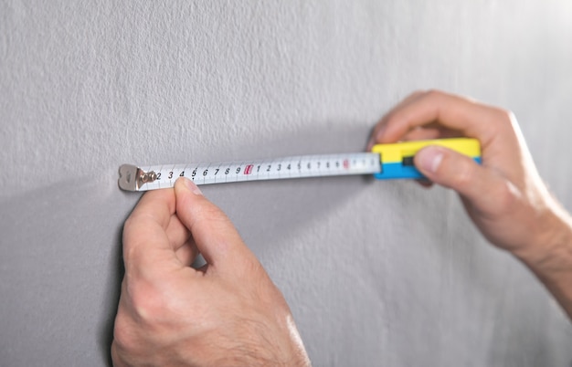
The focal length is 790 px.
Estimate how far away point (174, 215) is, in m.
0.659
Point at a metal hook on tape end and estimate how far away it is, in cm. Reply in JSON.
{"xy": [134, 177], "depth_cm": 64.8}
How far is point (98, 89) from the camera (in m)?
0.621
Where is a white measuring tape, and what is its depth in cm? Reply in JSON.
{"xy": [294, 165], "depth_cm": 73.4}
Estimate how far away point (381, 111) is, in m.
0.888
